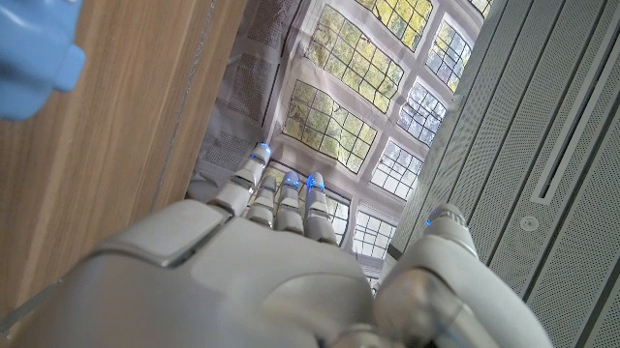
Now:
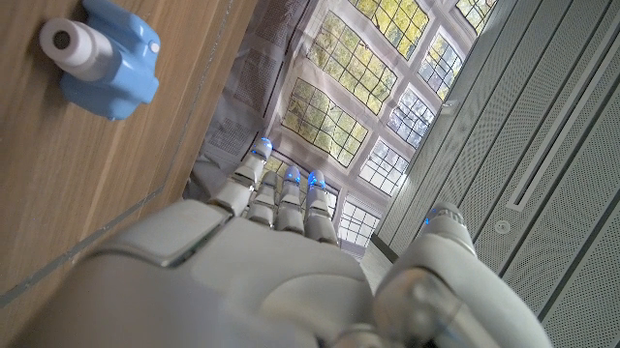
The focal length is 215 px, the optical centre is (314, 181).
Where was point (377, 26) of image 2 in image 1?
[378, 17]
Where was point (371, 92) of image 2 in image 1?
[377, 89]
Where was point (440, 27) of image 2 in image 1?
[445, 14]
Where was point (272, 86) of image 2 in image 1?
[269, 91]
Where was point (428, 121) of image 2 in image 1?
[440, 116]
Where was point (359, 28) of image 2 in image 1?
[360, 21]
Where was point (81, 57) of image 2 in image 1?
out of view
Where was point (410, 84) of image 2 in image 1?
[418, 77]
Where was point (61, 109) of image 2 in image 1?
out of view
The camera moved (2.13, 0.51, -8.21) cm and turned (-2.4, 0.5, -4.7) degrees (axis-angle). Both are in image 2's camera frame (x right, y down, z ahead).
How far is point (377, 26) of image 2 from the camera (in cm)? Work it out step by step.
Match in image 1: (378, 17)
Lens distortion: small, but non-square pixels can throw off triangulation
Depth by eye ≈ 76.4 cm
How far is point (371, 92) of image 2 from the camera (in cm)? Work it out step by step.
Match in image 1: (377, 89)
Lens distortion: small, but non-square pixels can throw off triangulation
Depth by eye ≈ 82.5 cm
